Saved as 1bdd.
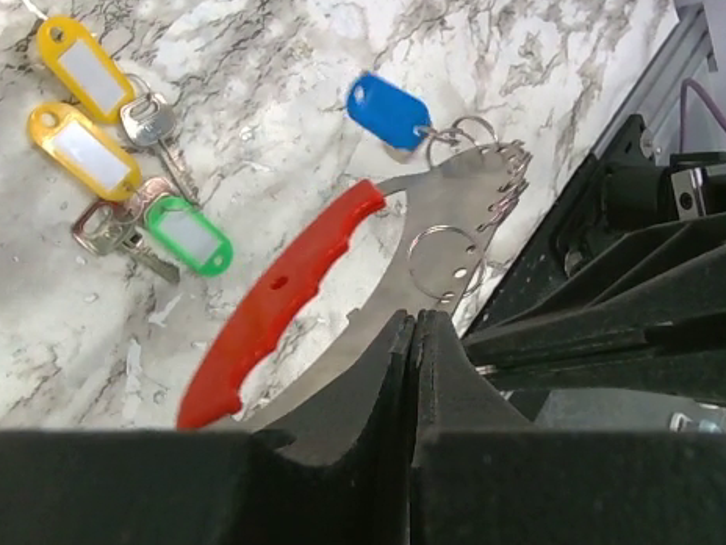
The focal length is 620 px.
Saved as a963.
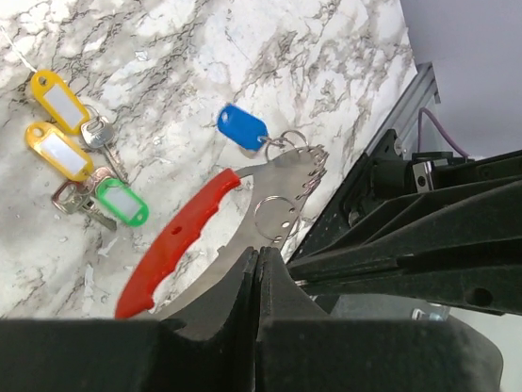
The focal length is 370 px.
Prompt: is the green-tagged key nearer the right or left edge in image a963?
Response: left

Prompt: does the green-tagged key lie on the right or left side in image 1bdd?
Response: left

